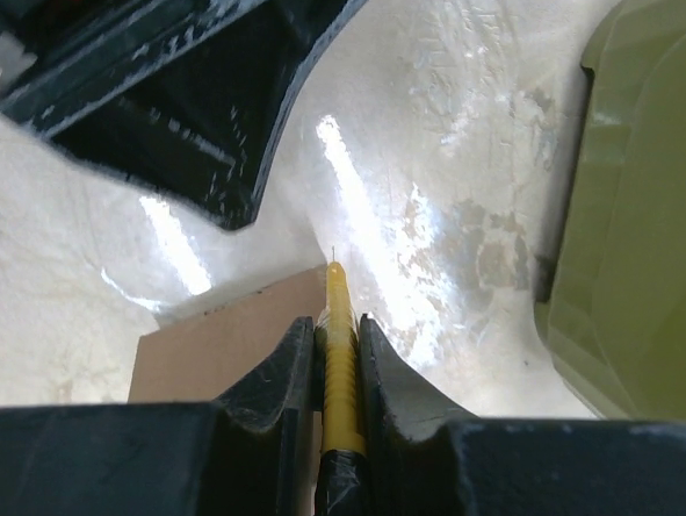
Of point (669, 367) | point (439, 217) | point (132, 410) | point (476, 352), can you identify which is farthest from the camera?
point (476, 352)

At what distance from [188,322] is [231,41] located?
0.160m

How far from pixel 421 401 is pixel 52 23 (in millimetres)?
109

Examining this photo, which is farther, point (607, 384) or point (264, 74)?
point (607, 384)

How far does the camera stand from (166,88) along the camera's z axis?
10.9cm

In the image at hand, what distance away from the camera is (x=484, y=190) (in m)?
0.250

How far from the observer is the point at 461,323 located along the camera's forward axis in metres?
0.269

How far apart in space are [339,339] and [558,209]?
18.8 centimetres

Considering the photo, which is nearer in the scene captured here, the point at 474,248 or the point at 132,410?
the point at 132,410

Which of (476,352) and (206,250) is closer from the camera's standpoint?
(206,250)

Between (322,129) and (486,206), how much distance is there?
0.326 feet

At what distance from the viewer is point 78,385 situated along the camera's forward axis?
24.4 centimetres

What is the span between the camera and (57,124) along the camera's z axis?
0.316 feet

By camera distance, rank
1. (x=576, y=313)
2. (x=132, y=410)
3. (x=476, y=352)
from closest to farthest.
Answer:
(x=132, y=410) → (x=576, y=313) → (x=476, y=352)

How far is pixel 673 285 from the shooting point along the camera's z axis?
16.2cm

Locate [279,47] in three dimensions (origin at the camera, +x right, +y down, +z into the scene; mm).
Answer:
(-15, -49, 107)

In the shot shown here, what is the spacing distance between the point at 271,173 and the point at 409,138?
0.073 m

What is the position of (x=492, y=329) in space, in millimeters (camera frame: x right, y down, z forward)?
(90, 43, 273)

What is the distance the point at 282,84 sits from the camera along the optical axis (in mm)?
113

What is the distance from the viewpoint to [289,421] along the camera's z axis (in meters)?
0.072

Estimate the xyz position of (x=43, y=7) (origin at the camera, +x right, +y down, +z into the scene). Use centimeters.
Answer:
(-6.0, -5.0, 9.2)

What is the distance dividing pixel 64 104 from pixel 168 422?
87mm

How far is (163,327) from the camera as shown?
24.0 centimetres
